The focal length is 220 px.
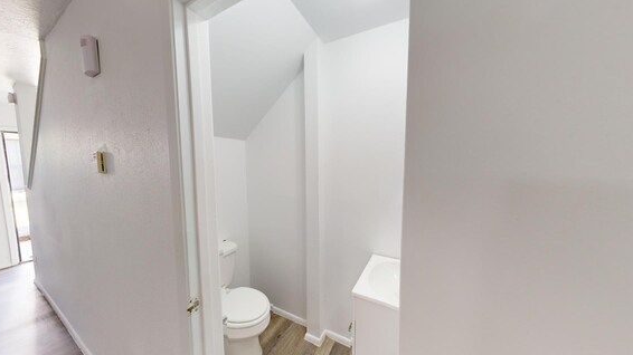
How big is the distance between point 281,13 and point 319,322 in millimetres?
2062

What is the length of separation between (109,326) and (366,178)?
1704mm

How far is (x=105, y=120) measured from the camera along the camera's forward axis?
1074 millimetres

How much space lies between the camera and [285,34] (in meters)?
1.38

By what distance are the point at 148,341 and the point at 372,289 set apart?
1.06 m

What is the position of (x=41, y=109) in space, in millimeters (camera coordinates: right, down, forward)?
(-2034, -504, 1819)

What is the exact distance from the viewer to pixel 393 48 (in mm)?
1359

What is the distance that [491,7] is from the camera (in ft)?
1.03

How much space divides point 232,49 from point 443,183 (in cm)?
140

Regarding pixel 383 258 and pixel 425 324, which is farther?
pixel 383 258

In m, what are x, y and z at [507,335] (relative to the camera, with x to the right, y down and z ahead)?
(0.30, 0.24, 0.32)

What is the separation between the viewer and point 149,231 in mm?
923

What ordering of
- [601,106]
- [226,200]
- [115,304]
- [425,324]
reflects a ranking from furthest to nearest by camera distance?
[226,200] > [115,304] > [425,324] > [601,106]

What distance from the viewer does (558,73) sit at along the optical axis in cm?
27

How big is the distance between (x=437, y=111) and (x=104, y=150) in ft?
4.52

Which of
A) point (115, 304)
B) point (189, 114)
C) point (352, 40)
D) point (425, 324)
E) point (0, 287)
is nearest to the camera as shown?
point (425, 324)

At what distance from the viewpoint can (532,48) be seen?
287 mm

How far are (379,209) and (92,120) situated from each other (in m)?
1.64

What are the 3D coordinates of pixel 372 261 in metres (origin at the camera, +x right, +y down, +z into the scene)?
(0.38, 0.55, 1.42)

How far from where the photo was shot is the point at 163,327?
3.03 feet

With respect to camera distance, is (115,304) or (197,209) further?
(115,304)

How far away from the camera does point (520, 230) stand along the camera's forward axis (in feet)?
1.01

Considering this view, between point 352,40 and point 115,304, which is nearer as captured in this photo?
point 115,304
